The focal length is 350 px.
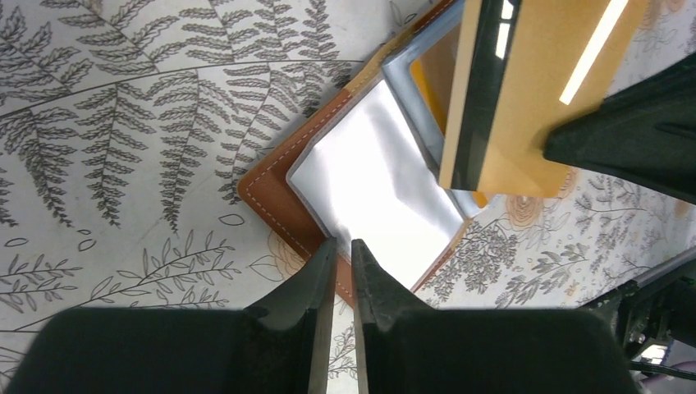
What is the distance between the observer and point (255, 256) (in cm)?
14.3

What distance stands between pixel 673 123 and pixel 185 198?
17.4 centimetres

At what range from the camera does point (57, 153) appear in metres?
0.105

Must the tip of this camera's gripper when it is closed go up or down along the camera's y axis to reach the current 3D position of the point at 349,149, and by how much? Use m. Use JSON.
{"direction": "up", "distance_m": 0.040}

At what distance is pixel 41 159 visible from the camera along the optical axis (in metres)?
0.103

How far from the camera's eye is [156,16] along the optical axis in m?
0.110

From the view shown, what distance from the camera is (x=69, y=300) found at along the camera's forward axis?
114 millimetres

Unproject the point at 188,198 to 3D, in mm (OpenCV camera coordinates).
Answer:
(-58, -1, 126)

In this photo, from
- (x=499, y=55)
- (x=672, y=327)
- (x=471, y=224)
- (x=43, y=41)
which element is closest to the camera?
(x=43, y=41)

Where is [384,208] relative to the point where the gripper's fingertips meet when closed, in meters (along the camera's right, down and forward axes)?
(0.018, -0.015, 0.014)

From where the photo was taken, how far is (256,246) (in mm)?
142

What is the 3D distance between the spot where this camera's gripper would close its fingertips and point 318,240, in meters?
0.012

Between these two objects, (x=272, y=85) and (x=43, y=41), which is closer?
(x=43, y=41)

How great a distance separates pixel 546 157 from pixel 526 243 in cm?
10.9

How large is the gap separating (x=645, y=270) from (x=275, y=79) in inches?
15.91

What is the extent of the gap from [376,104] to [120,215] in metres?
0.104

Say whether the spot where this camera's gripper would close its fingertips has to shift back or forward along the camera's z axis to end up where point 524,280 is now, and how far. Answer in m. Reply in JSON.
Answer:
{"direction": "forward", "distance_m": 0.093}

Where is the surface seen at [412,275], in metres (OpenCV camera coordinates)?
(0.032, 0.038, 0.182)

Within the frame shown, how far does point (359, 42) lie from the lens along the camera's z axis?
145 millimetres

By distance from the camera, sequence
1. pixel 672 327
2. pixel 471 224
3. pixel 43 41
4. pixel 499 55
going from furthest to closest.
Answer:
pixel 672 327, pixel 471 224, pixel 499 55, pixel 43 41

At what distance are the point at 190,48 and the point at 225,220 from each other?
0.200 ft

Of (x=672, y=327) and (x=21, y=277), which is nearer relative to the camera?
(x=21, y=277)

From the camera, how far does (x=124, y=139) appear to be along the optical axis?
112 mm

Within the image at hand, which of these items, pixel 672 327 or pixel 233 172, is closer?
pixel 233 172

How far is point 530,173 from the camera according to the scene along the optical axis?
0.154 meters

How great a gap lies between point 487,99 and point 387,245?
77 millimetres

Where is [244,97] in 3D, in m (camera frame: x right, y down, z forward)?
(-0.038, -0.038, 0.128)
